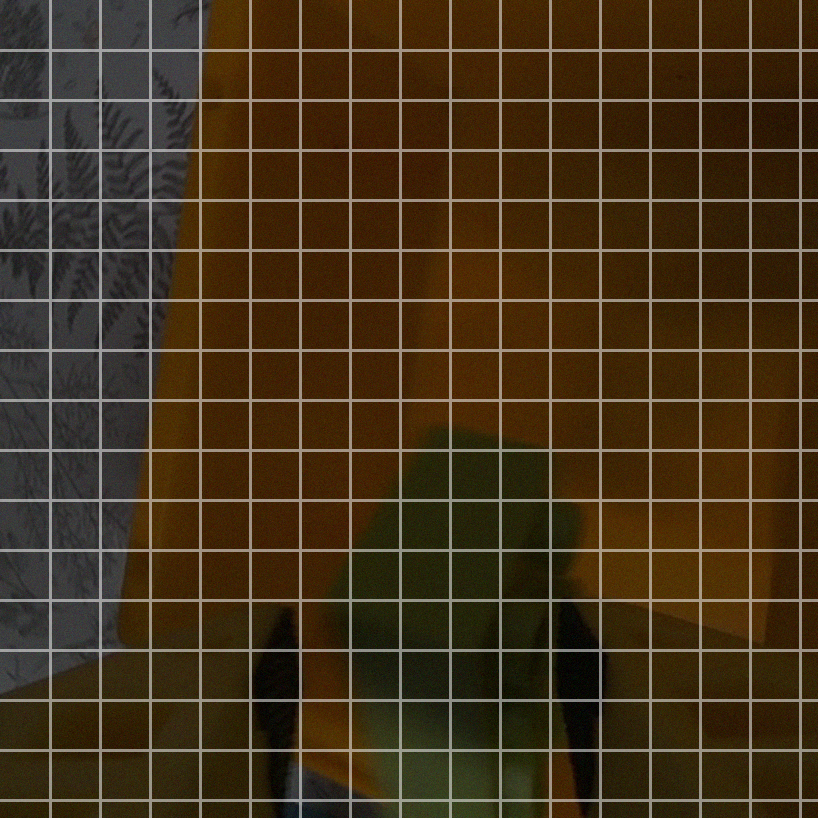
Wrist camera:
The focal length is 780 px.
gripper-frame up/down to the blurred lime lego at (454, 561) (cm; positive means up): 1.3
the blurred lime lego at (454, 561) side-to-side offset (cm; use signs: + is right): 0.3
